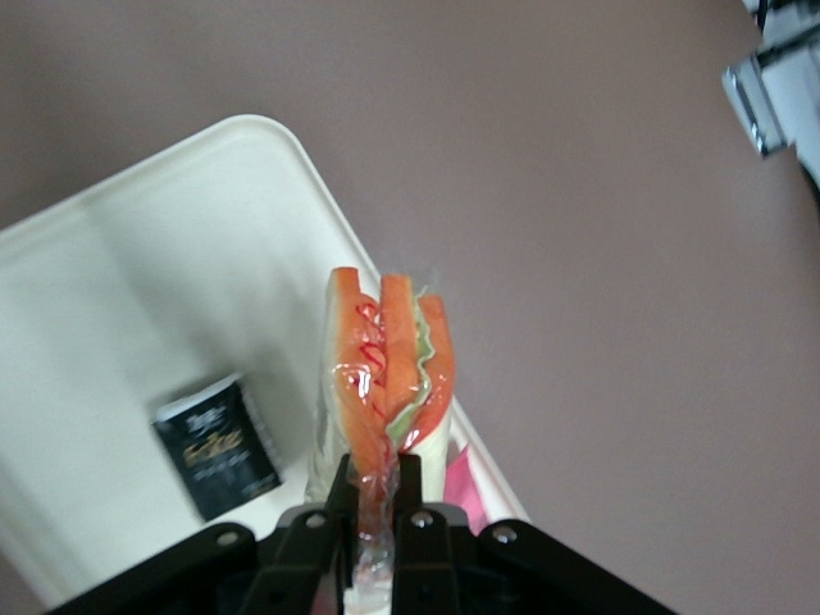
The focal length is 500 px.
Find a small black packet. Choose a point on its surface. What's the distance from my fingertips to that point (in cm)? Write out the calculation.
Where the fingertips would meet: pixel (384, 477), depth ≈ 15.5 cm
Small black packet: pixel (219, 446), depth ≈ 29.2 cm
Forward = object depth - fingertip depth = 29.2 - 15.5 = 13.7 cm
Right of the fingertips ≈ -10.7 cm
Down from the fingertips ≈ 2.9 cm
Distance = √(forward² + right² + down²) = √(13.7² + (-10.7)² + 2.9²) = 17.6 cm
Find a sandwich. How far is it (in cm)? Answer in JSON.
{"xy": [386, 365], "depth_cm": 16.1}
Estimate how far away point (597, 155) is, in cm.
38.3
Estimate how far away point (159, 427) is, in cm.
28.6
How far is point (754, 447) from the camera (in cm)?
42.5
